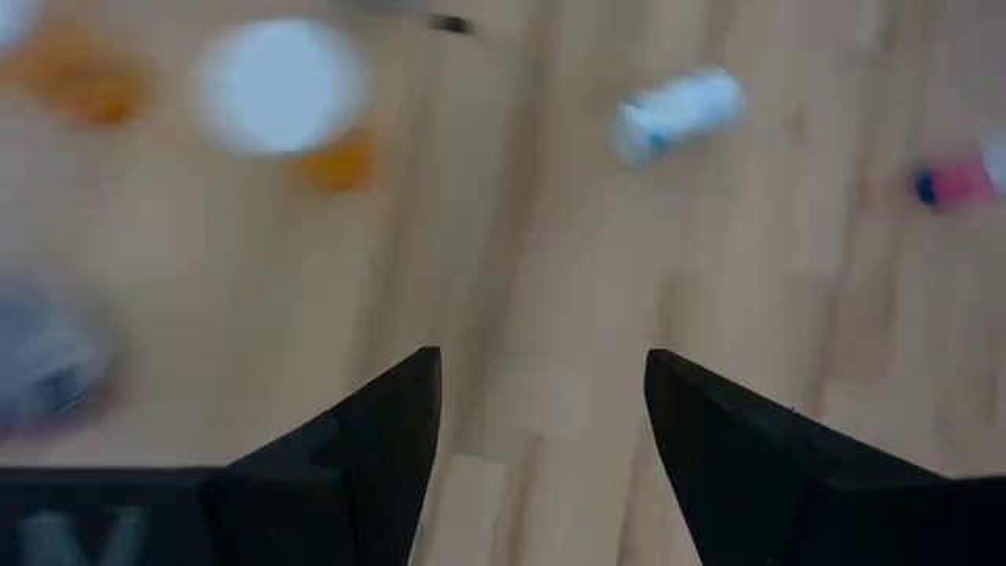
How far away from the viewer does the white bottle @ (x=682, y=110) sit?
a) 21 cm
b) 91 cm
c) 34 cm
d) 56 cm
c

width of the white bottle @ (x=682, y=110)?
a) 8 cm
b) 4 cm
b

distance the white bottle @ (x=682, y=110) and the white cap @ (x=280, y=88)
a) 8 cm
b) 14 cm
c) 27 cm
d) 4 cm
c

